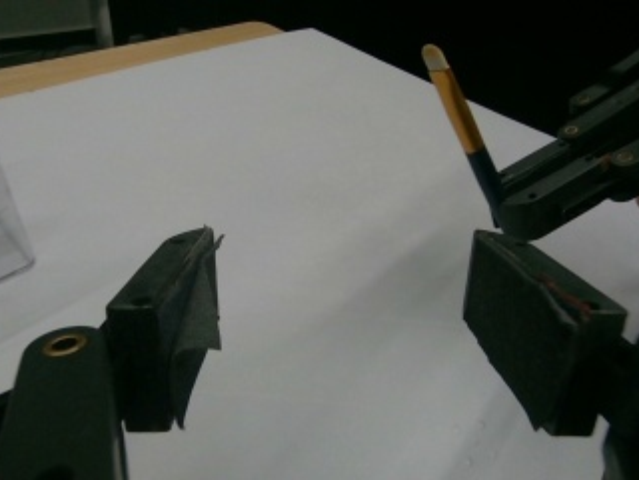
How far is the spot at x=146, y=341 from where the picture was taken, in cm? Digits only.
7.0
Who is nearer to the camera, the spot at x=458, y=401 or the spot at x=622, y=133?
spot at x=622, y=133
Compute the depth of the spot at x=430, y=345 in camera coordinates. Give it in cm. Digits only.
35.2
How much distance separates the camera from the spot at x=446, y=421, in cm? Digits only.
30.5
Is the spot at x=446, y=433 more remote from the camera than the spot at x=156, y=351? (Y/N)
Y
